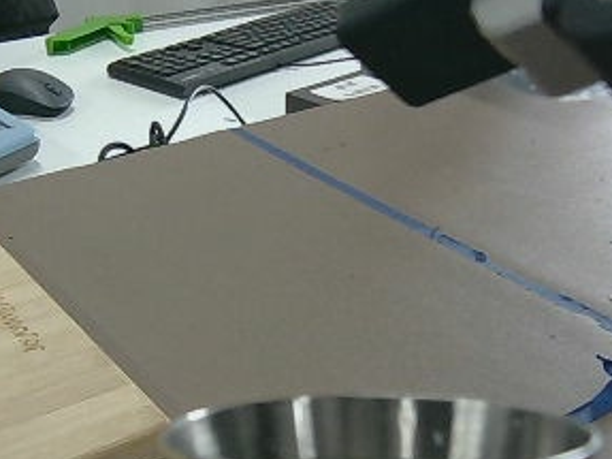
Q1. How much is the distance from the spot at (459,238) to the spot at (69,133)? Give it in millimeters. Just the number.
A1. 566

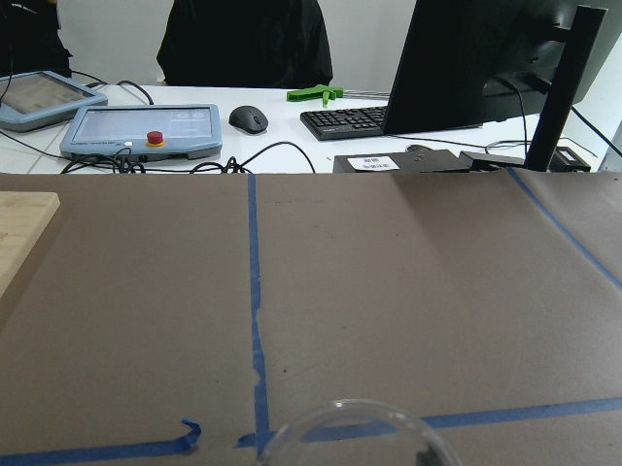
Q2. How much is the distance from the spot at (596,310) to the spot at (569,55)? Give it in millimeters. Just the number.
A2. 418

